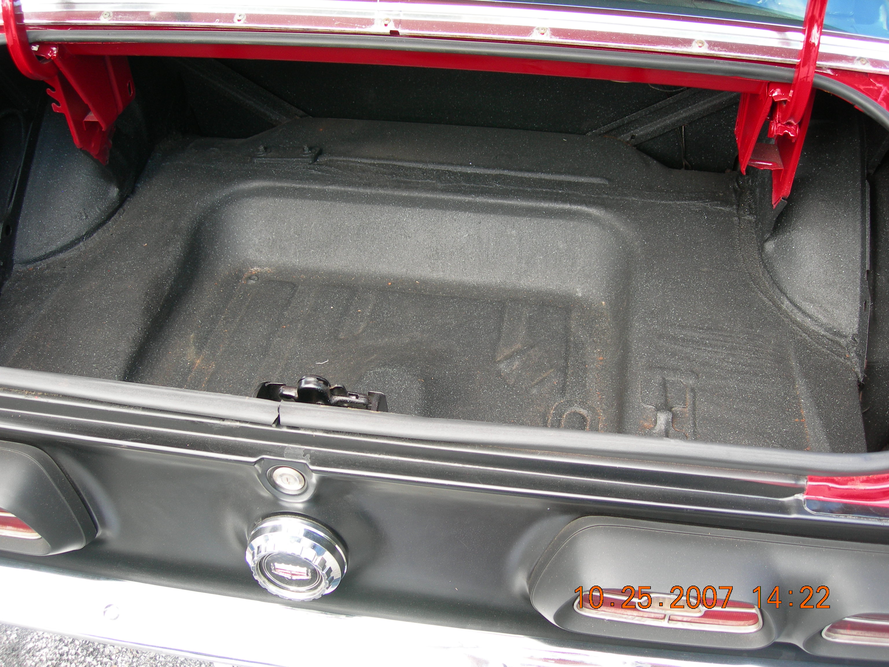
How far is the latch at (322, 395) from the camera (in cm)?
104.0
